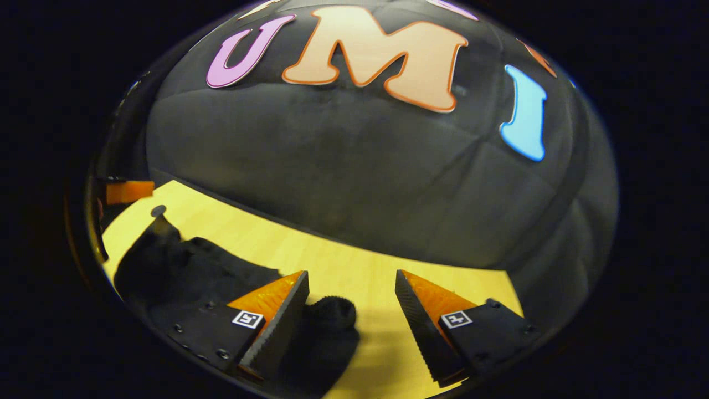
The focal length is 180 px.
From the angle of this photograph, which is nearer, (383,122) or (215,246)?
(215,246)

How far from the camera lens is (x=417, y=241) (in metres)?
0.440

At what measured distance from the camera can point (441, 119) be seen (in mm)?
285

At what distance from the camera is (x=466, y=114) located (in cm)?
26.8

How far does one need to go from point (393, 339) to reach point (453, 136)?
0.431 meters

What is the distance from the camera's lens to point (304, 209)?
417 mm

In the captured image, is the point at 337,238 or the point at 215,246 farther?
the point at 337,238

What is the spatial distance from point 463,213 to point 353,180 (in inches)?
11.11

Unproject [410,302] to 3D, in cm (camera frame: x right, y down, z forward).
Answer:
(4.1, 6.5, 10.4)

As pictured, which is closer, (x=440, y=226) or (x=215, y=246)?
(x=215, y=246)

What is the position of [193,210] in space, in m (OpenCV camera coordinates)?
(-0.366, -0.017, 0.309)

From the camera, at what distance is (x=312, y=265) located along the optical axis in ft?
0.985

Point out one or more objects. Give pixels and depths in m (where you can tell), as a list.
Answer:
- garment [183,265]
- knitted cuff [332,313]
- table [344,260]: 0.325 m

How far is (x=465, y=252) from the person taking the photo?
1.462ft

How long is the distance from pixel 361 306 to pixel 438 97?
1.488 feet

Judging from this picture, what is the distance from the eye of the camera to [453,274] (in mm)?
354

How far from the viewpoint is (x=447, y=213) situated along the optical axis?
0.391 m

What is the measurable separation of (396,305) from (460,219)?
0.286 m
